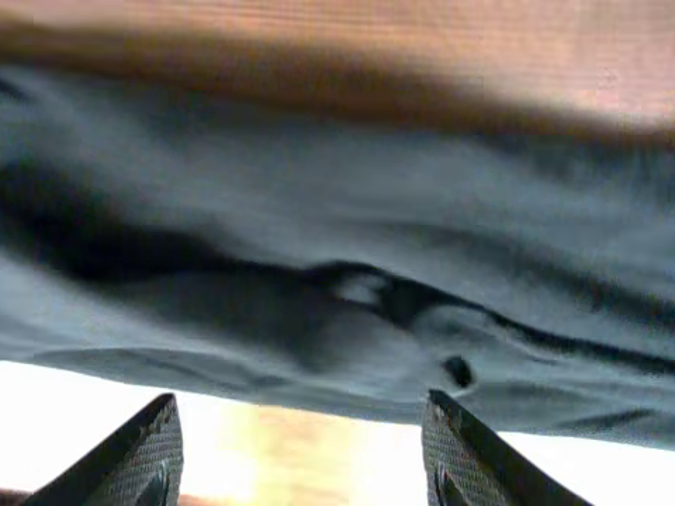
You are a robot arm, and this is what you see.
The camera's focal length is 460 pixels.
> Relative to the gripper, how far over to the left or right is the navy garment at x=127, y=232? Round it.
It's 8 cm to the left.
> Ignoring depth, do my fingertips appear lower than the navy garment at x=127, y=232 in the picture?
Yes.
